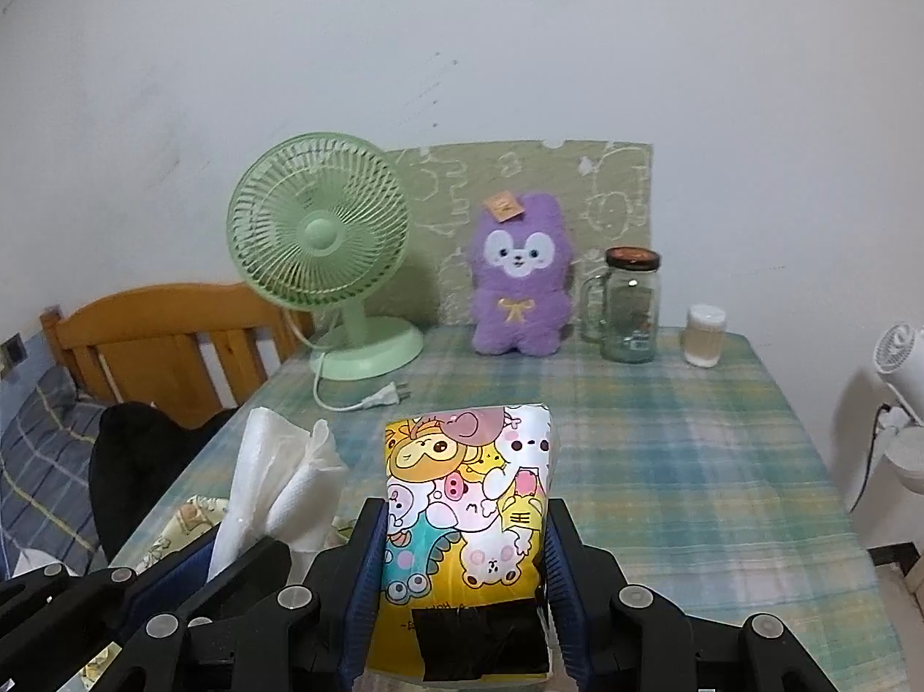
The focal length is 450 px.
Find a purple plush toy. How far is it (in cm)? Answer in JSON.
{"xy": [518, 257], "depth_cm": 55.1}
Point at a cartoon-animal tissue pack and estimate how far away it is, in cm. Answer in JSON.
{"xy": [469, 477], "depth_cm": 11.2}
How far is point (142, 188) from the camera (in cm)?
64.6
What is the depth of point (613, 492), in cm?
37.5
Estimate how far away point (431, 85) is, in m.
0.511
